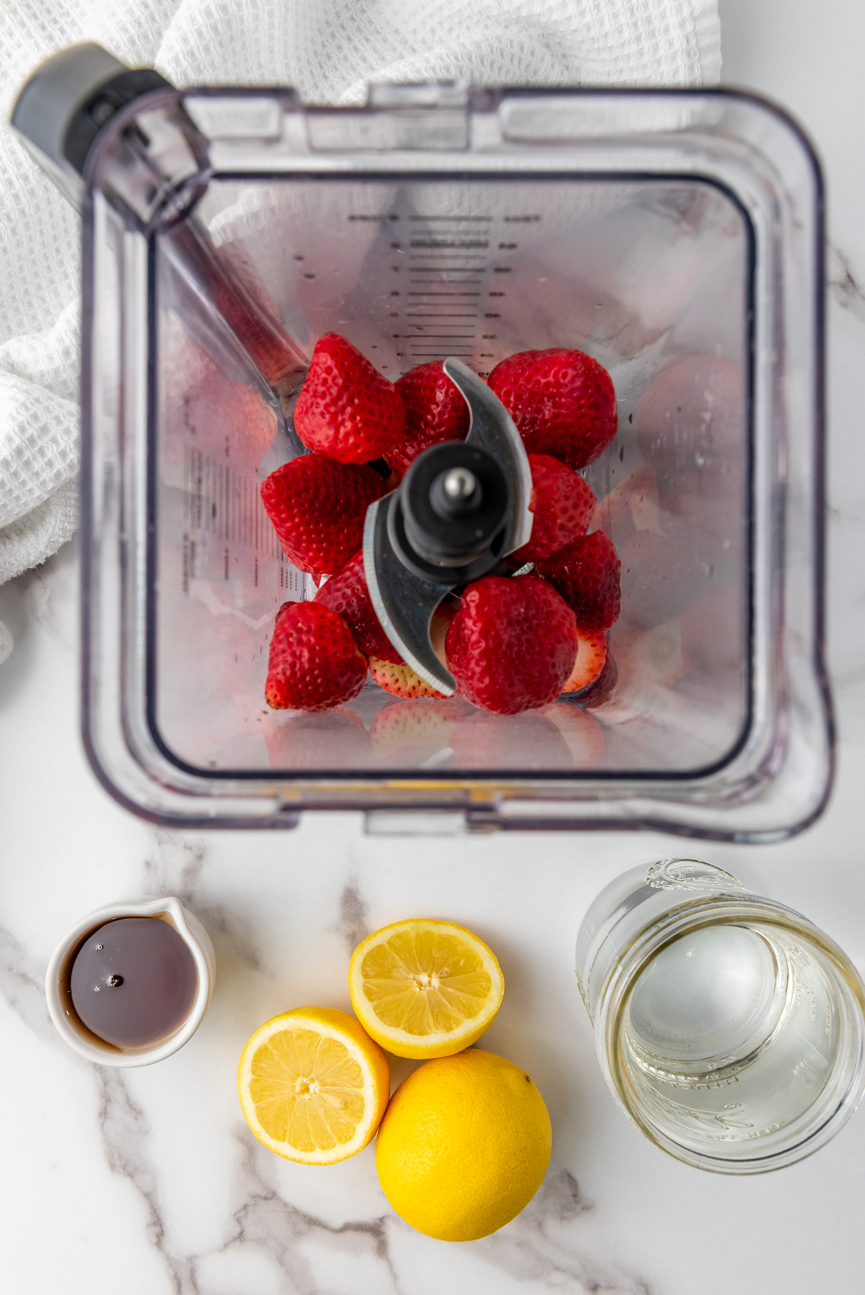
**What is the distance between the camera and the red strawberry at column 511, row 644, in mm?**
338 mm

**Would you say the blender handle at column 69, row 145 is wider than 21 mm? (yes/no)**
Yes

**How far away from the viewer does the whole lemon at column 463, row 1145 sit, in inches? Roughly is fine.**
16 in

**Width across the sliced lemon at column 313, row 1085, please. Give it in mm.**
56 mm

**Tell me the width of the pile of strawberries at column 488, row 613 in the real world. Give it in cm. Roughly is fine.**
14 cm

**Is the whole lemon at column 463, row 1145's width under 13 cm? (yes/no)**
Yes

